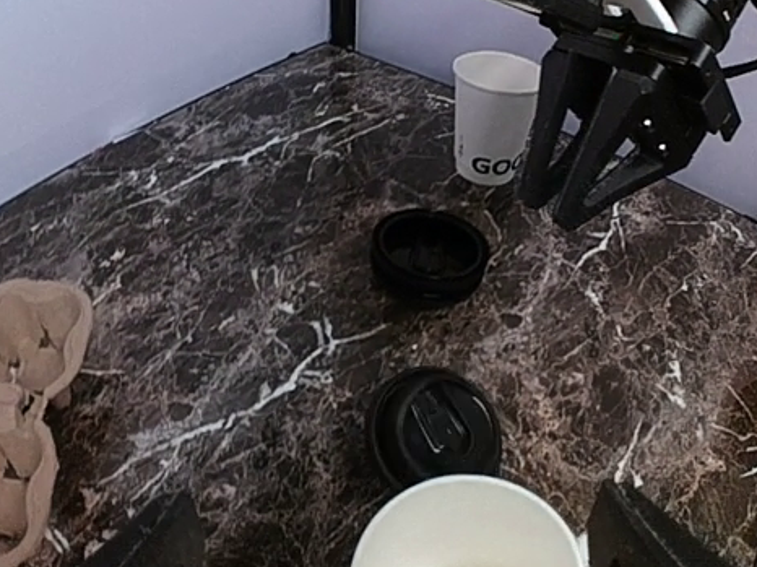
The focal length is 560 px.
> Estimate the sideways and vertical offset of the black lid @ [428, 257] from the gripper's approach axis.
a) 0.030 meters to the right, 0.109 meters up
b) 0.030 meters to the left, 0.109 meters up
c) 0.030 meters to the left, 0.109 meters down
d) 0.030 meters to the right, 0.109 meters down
d
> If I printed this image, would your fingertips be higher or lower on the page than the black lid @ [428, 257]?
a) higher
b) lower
b
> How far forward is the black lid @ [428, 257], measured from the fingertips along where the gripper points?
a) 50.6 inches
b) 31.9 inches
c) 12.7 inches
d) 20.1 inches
c
